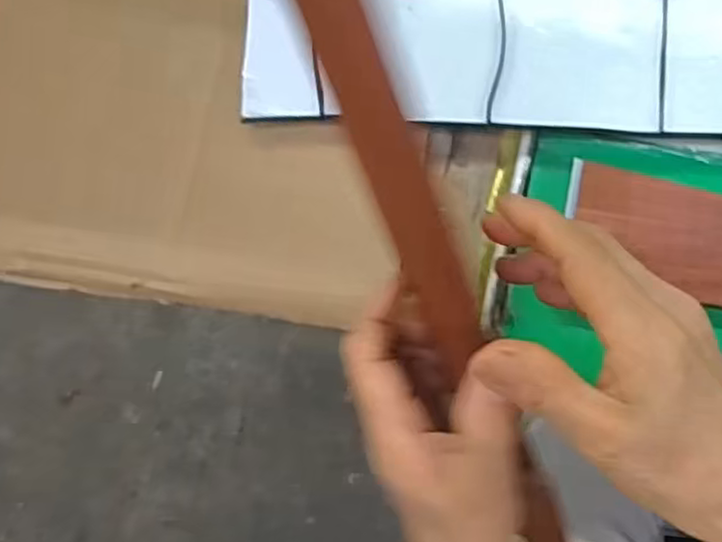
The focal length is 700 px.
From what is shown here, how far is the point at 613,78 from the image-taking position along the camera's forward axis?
0.375 meters

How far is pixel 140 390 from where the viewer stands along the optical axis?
1.222 metres

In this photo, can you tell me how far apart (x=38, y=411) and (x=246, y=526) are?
1.258 feet

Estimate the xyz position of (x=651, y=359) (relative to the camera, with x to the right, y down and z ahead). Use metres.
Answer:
(0.089, 0.027, 0.202)

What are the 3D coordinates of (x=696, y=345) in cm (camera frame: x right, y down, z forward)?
(10.8, 2.4, 20.8)

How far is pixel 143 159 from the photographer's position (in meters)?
0.470

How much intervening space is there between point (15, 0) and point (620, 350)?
47.2 cm

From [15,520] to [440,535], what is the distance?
1141 mm

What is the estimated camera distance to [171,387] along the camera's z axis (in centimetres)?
119.8

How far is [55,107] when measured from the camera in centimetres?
49.1

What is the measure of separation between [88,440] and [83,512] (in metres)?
0.104

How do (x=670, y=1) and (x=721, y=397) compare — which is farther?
(x=670, y=1)

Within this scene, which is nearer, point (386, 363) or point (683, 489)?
point (683, 489)

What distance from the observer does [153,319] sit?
120.2 centimetres

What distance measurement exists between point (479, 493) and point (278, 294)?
21.0cm

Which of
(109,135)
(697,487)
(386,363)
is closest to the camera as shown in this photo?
(697,487)

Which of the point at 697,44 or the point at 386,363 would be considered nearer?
the point at 386,363

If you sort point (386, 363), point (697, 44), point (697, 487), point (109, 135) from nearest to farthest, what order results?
point (697, 487) < point (386, 363) < point (697, 44) < point (109, 135)

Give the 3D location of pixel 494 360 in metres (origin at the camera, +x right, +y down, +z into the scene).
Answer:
(0.043, 0.028, 0.215)

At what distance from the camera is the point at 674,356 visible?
203 millimetres

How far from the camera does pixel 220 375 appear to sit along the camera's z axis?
3.810 ft

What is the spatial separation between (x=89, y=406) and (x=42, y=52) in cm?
84.4

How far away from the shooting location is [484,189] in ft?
1.353
